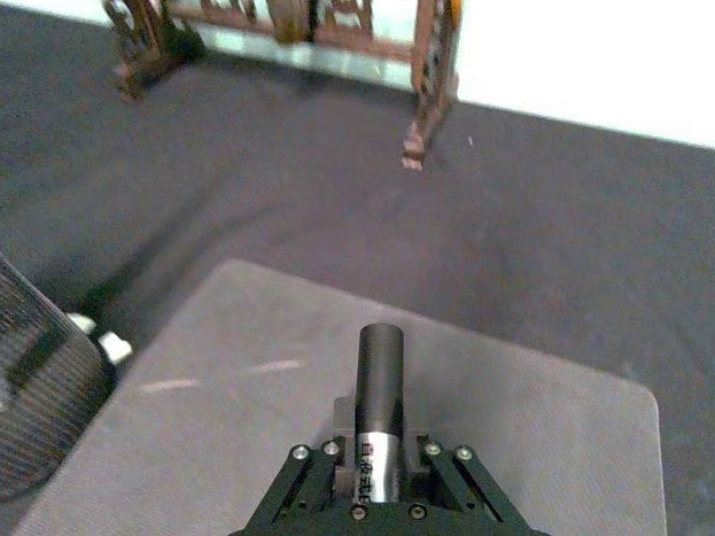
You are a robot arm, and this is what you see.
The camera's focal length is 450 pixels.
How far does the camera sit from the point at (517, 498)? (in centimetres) 17.6 cm.
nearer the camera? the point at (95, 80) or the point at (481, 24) The point at (481, 24).
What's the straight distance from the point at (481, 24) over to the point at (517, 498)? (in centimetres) 30.2 cm.
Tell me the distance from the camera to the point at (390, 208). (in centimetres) 28.6 cm.
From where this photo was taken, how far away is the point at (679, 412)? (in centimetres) 19.7 cm.
